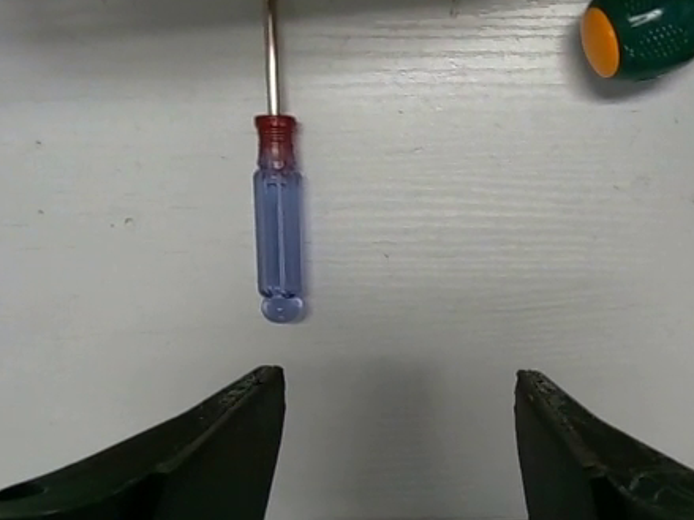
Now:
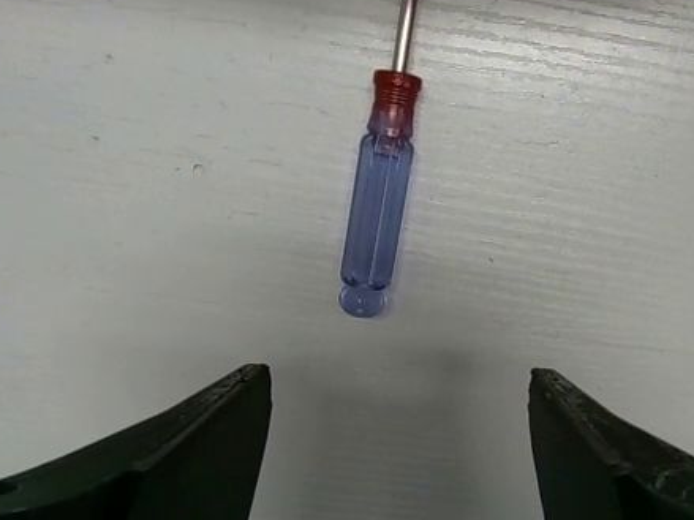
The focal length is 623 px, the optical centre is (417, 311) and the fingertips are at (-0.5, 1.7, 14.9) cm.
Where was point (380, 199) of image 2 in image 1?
[277, 222]
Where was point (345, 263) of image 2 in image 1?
[261, 279]
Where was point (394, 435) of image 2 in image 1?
[337, 419]
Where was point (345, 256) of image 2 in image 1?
[260, 274]
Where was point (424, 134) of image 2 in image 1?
[308, 161]
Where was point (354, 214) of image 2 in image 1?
[260, 237]
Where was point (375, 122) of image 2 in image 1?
[263, 159]
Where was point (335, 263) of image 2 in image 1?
[254, 280]
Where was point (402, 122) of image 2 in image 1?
[284, 155]
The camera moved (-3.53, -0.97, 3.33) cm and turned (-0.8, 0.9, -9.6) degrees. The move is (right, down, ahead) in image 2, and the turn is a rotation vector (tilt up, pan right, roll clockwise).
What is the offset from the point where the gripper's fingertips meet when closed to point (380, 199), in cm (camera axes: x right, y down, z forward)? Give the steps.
Same point in image 1: (277, 222)
Lens distortion: small
Without the rotation = (277, 222) rotated by (0.8, -0.9, 9.6) degrees = (284, 190)
Shift in x = 284 - 380 = -96 px
Pixels from centre = 284 - 417 = -133 px
Depth = (focal length * move right - pixels from centre * move ahead) / shift = (623 * (-3.53) - (-133) * 3.33) / (-96) = (-2199.19 - (-442.89)) / (-96) = -1756.3 / (-96) = 18.3 cm
Right of the camera = (x - centre x) * depth / focal length = (380 - 417) * 18.3 / 623 = -1.1 cm
Down from the camera = (y - centre y) * depth / focal length = (199 - 311) * 18.3 / 623 = -3.3 cm
Offset = (right, down, depth) - fingertips = (-1.1, -3.3, 18.3) - (-0.5, 1.7, 14.9) = (-0.6, -5.0, 3.4) cm
Would the fingertips close on that exact spot? no
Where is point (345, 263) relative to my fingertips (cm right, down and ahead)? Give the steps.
Same point in image 1: (261, 279)
Lens distortion: small
Without the rotation = (261, 279) rotated by (0.8, -0.9, 9.6) degrees = (259, 244)
Shift in x = 259 - 345 = -86 px
Pixels from centre = 259 - 417 = -158 px
Depth = (focal length * move right - pixels from centre * move ahead) / shift = (623 * (-3.53) - (-158) * 3.33) / (-86) = (-2199.19 - (-526.14)) / (-86) = -1673.05 / (-86) = 19.5 cm
Right of the camera = (x - centre x) * depth / focal length = (345 - 417) * 19.5 / 623 = -2.3 cm
Down from the camera = (y - centre y) * depth / focal length = (263 - 311) * 19.5 / 623 = -1.5 cm
Offset = (right, down, depth) - fingertips = (-2.3, -1.5, 19.5) - (-0.5, 1.7, 14.9) = (-1.8, -3.2, 4.6) cm
Would the fingertips close on that exact spot? no
